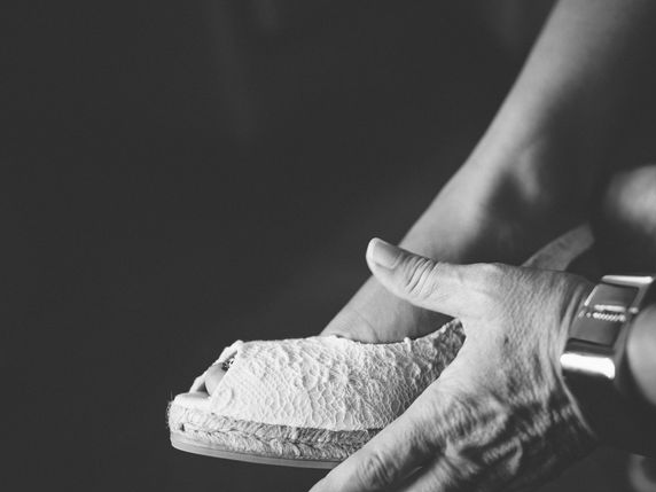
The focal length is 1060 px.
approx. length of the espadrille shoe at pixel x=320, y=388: 0.221 meters.
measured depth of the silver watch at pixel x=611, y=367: 0.444 meters.
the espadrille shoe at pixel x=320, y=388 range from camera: 0.514 meters.
